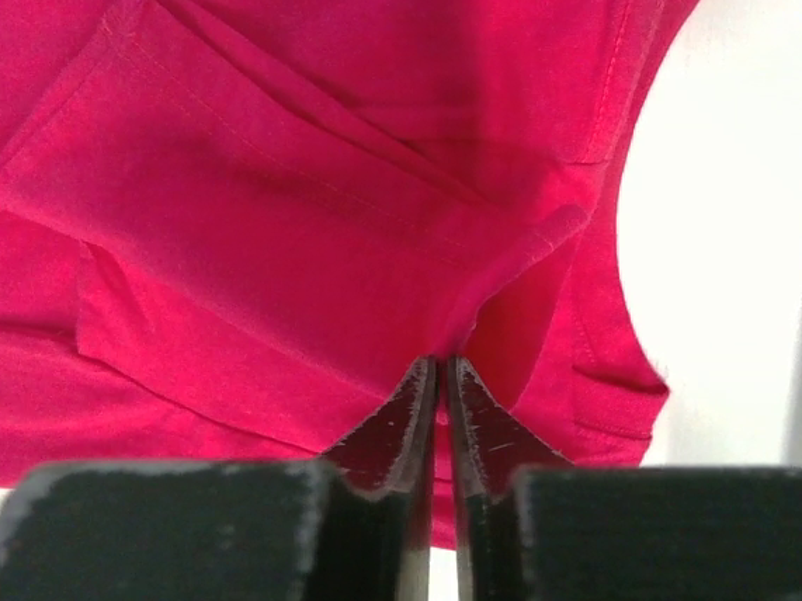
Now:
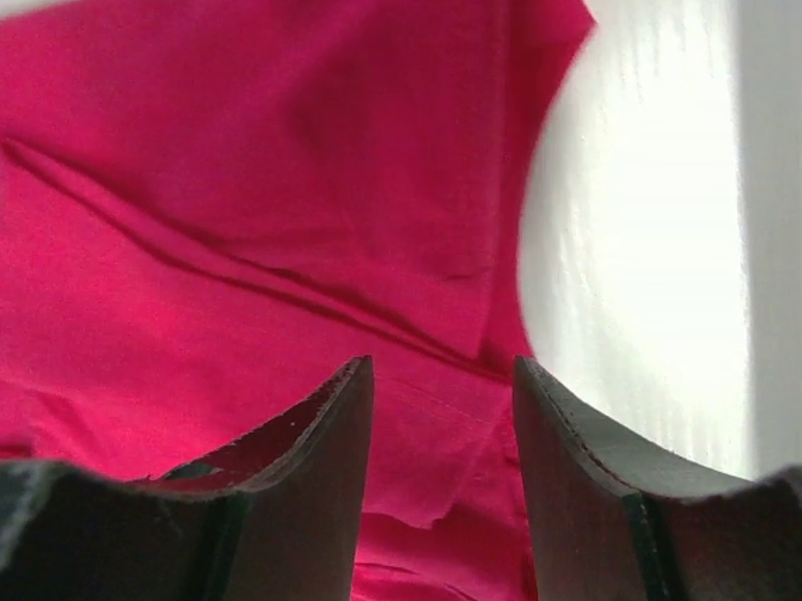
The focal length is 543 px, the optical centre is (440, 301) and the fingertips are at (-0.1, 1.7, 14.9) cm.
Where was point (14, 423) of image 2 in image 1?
[59, 298]
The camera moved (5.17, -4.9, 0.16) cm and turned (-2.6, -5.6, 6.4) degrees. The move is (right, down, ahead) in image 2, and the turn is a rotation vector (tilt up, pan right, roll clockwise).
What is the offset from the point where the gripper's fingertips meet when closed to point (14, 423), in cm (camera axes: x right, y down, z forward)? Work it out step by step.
Same point in image 1: (59, 298)
Lens distortion: small
Corrected for the turn = (59, 298) rotated by (2.6, 5.6, -6.4) degrees = (134, 311)
Parallax in x = 134 − 14 = 120 px
Pixels from centre = 134 − 440 = -306 px
Depth = (focal length × move right − pixels from centre × move ahead) / parallax = (543 × 5.17 − (-306) × 0.16) / 120 = (2807.31 − (-48.96)) / 120 = 2856.27 / 120 = 23.8 cm
Right of the camera ≈ -18.9 cm
Down from the camera ≈ 5.5 cm
From the fingertips = (right, down, depth) − fingertips = (-18.9, 5.5, 23.8) − (-0.1, 1.7, 14.9) = (-18.8, 3.8, 8.9) cm
If I closed now, would that point be between the fingertips? no
